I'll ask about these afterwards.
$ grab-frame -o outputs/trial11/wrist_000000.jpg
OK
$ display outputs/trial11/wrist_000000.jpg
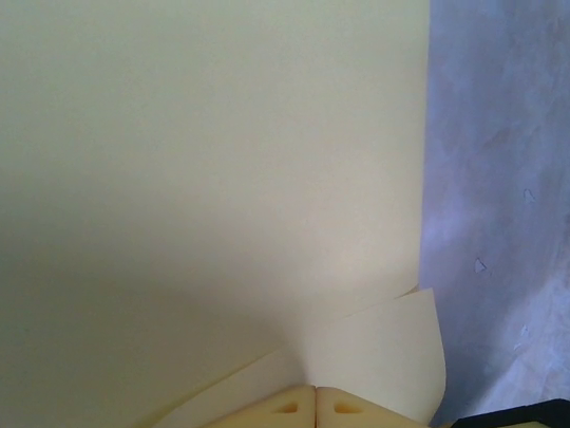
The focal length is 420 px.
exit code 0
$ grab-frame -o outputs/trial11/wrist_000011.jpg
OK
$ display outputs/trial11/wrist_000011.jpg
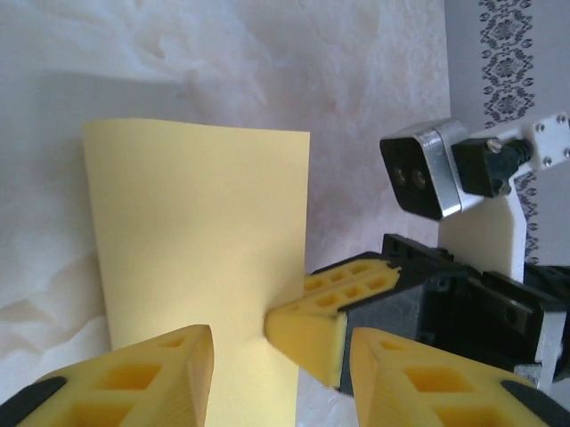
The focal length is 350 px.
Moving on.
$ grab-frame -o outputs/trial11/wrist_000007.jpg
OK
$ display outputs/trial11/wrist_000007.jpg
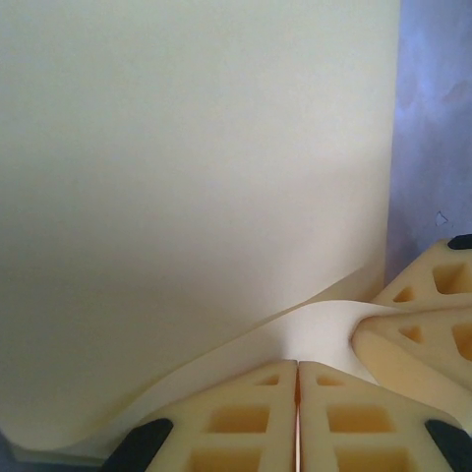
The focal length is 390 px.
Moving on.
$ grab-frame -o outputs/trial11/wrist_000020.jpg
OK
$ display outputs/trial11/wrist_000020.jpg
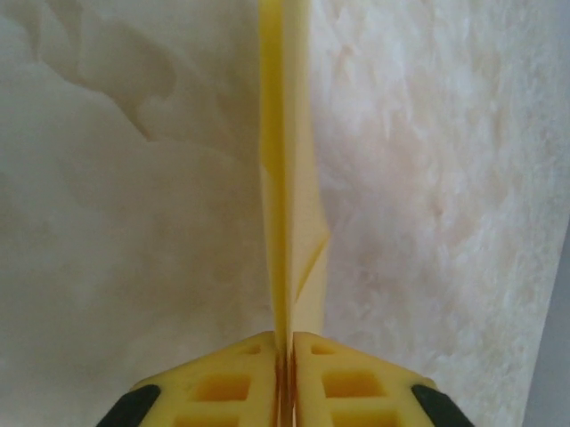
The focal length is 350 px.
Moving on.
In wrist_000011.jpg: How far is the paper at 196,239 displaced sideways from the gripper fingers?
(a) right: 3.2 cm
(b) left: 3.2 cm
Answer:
b
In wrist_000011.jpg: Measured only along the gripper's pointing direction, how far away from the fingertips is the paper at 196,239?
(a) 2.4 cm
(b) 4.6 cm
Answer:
b
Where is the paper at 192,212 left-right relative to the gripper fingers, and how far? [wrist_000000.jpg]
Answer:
Left: 2.0 cm
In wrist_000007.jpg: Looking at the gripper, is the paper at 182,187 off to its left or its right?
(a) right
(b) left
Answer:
b
